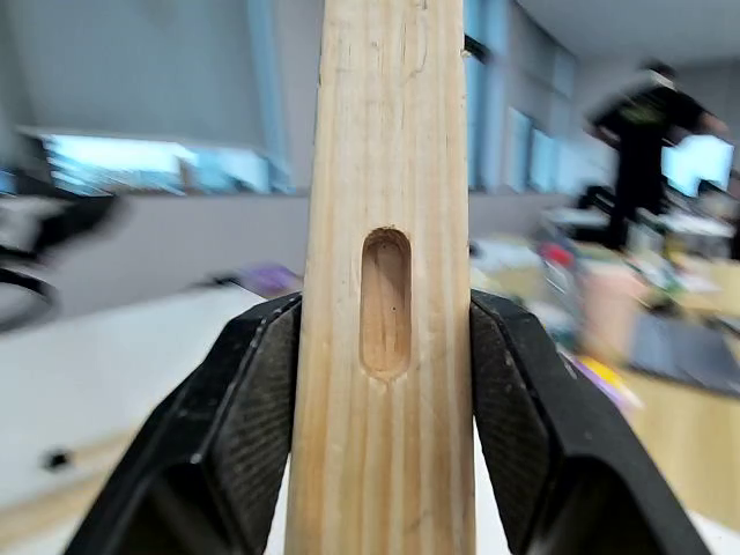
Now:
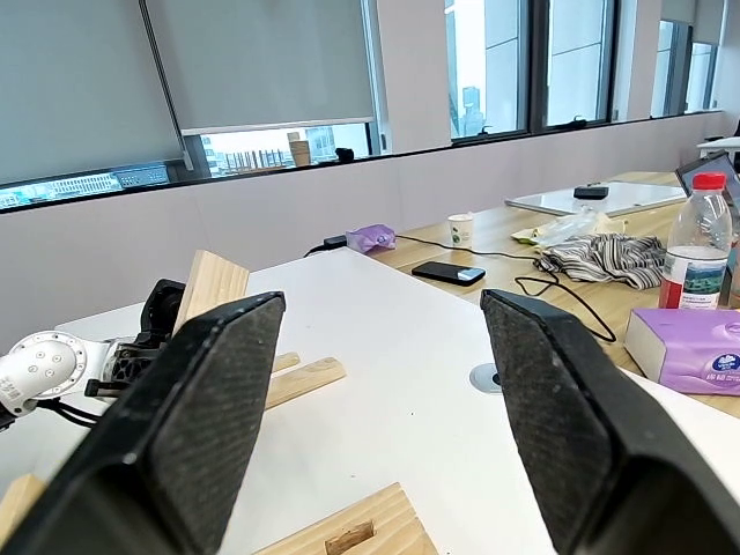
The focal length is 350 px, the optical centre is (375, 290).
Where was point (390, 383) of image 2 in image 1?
hidden
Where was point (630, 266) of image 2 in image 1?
hidden
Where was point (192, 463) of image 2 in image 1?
on the gripper
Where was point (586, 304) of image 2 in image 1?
hidden
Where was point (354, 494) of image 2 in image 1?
out of view
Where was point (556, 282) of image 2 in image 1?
hidden
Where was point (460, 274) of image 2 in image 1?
hidden
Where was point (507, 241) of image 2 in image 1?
hidden
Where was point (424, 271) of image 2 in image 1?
hidden
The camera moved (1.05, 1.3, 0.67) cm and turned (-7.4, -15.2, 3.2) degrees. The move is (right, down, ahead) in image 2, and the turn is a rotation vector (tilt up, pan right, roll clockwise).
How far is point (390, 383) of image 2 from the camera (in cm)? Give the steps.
In image 1: hidden, so can't triangulate
Depth by eye ≈ 45.8 cm
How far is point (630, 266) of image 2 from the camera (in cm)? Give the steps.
In image 1: hidden, so can't triangulate
Depth by eye ≈ 68.3 cm
